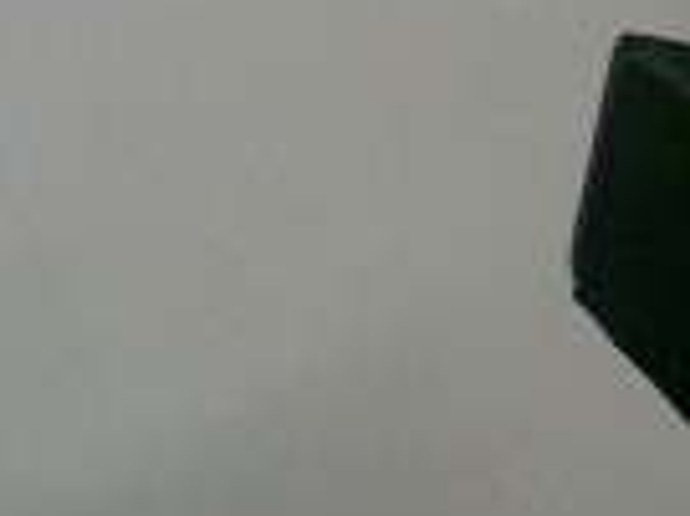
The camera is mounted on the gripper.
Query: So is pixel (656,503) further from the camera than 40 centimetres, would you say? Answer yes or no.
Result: No.
